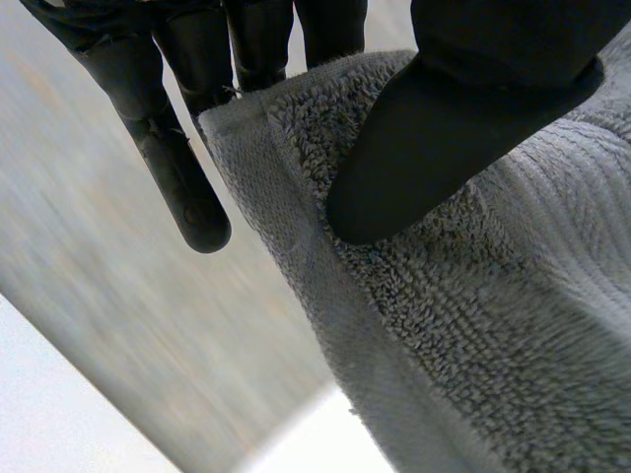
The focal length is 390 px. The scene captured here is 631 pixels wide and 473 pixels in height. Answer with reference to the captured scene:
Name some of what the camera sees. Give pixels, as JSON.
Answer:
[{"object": "towel", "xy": [473, 326]}]

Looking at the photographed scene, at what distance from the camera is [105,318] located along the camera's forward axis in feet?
1.765

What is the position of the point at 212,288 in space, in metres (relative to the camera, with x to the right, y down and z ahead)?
(-0.150, 0.070, 0.557)

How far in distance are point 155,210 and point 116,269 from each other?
98mm

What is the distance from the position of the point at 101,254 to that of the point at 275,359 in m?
0.288

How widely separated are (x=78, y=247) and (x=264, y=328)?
282mm

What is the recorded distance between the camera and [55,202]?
52.3 cm

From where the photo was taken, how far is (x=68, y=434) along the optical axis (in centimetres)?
50.5

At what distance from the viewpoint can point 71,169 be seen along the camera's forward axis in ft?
1.719

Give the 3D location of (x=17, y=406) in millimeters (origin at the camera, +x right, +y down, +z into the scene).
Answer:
(-386, 215, 495)

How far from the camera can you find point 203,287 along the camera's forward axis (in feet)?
1.822

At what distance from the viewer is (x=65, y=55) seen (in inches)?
20.34

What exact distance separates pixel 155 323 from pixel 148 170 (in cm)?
21.6

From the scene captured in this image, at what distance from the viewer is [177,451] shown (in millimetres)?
559

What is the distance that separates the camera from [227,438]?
569 mm
